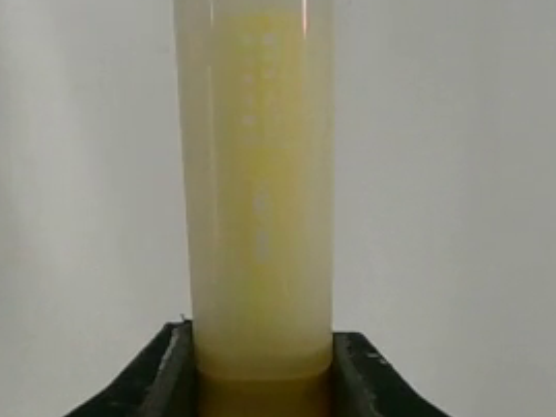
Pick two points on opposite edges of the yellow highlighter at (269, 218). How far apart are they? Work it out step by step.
Real size ≈ 2.5 cm
Opposite edges: (188, 221), (331, 217)
Apparent size = √((331 − 188)² + (221 − 217)²) = 143 px
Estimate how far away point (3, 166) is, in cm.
23.6
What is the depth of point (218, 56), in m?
0.12
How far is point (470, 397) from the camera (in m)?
0.51
